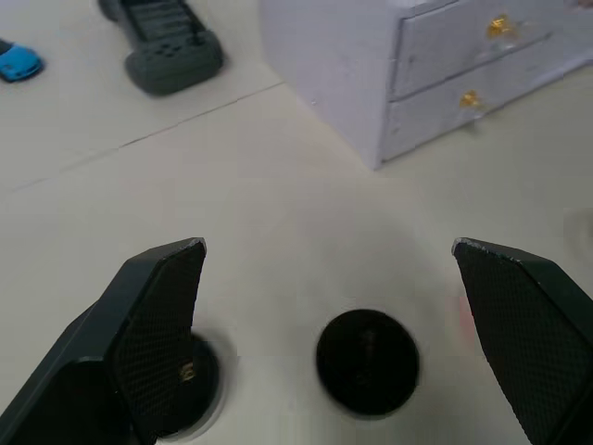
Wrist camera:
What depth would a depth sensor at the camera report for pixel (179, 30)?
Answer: 35.6 centimetres
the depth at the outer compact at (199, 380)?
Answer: 19.0 centimetres
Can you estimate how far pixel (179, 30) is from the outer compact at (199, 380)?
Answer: 32.4 centimetres
